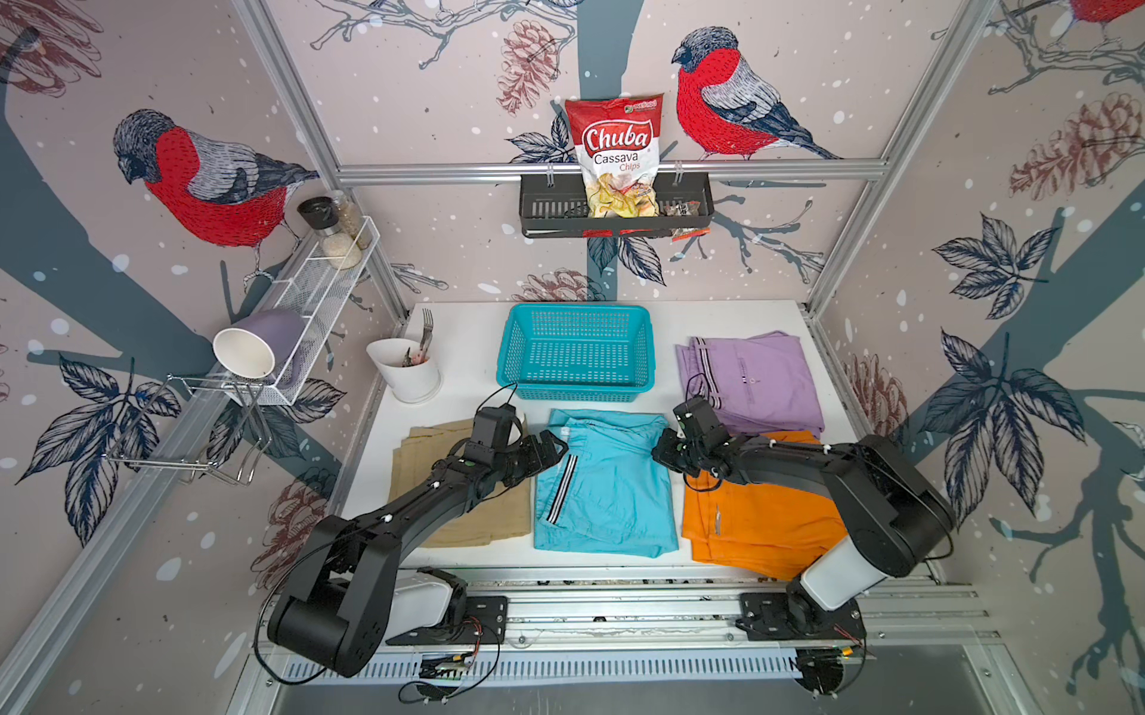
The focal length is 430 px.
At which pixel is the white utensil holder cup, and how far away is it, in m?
(388, 356), 1.017 m
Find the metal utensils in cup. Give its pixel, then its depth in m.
(420, 356), 1.020 m
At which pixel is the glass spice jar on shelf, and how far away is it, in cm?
(355, 226), 87.9 cm
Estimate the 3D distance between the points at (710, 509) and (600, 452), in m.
0.245
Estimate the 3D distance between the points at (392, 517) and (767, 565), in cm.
66.2
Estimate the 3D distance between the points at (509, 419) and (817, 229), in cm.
91.9
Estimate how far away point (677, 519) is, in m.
0.860
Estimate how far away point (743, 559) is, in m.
0.796
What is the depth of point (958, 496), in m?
0.809
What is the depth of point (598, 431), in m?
0.927
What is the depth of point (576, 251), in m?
1.163
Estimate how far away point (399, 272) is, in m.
1.189
